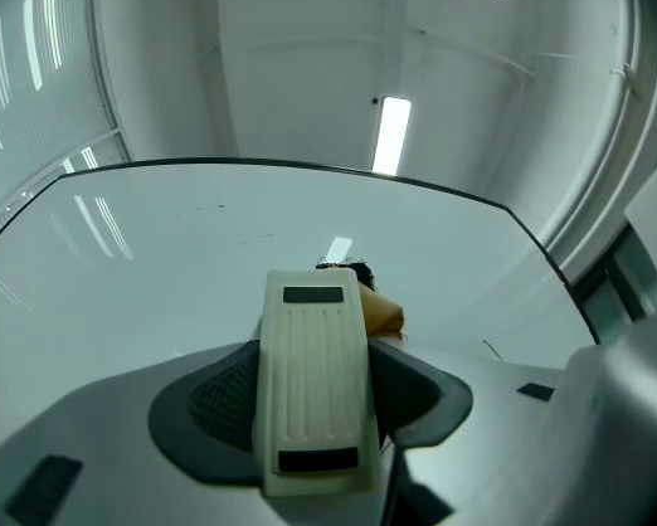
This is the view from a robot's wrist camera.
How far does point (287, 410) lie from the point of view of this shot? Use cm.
7

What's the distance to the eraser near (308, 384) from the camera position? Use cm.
8

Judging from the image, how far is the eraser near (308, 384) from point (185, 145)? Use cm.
188

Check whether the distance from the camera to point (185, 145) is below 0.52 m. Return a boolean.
False

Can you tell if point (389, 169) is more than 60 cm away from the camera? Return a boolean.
True

